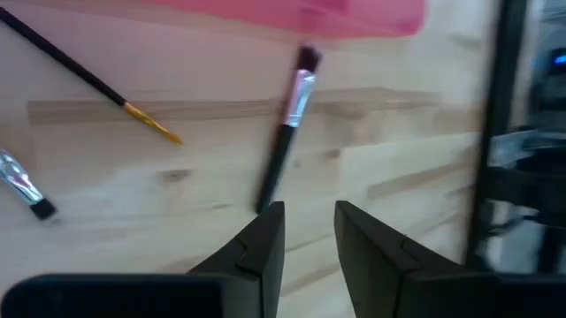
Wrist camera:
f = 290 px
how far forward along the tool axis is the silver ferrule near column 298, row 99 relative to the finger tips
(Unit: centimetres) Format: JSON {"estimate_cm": 13.4}
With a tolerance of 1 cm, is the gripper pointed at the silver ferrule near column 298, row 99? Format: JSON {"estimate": false}
